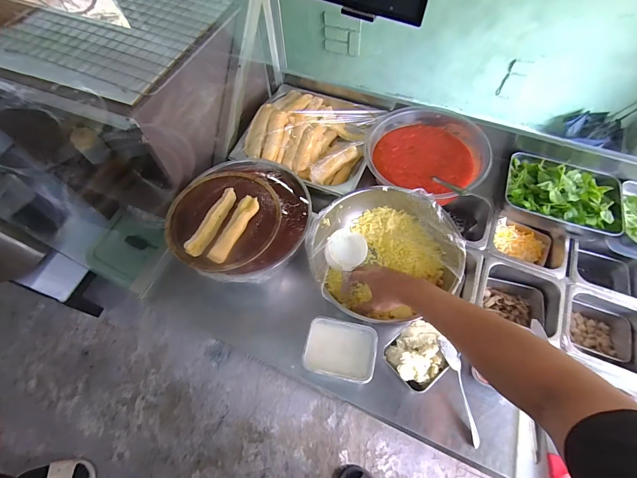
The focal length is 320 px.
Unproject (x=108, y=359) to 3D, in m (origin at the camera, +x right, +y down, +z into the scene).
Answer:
(-0.917, 0.525, 1.393)

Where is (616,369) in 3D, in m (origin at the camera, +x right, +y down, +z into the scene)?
(0.589, 0.259, 0.633)

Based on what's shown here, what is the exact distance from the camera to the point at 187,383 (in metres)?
1.38

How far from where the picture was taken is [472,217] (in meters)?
0.88

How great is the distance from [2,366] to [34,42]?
1.50m

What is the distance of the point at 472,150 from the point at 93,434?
66.91 inches

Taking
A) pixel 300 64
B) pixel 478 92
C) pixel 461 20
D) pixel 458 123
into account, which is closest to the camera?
pixel 458 123

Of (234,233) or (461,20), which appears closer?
(234,233)

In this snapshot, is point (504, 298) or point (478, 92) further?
point (478, 92)

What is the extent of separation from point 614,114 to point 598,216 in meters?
1.33

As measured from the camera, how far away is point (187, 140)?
83.4cm

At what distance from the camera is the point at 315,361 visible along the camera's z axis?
2.014 feet

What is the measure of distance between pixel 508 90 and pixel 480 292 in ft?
5.33

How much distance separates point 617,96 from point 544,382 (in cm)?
187.0

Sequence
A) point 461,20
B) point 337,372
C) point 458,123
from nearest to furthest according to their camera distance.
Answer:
point 337,372, point 458,123, point 461,20

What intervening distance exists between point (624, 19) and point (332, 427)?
2046mm

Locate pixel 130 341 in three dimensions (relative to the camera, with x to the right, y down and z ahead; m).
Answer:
(-0.854, 0.467, 1.450)

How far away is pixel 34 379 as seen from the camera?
139.3 cm

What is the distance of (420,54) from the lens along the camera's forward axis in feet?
6.06

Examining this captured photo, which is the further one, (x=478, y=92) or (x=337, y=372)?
(x=478, y=92)

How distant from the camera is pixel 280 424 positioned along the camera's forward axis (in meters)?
1.30

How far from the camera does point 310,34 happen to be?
1979 millimetres

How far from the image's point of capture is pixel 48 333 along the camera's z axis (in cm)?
157.0
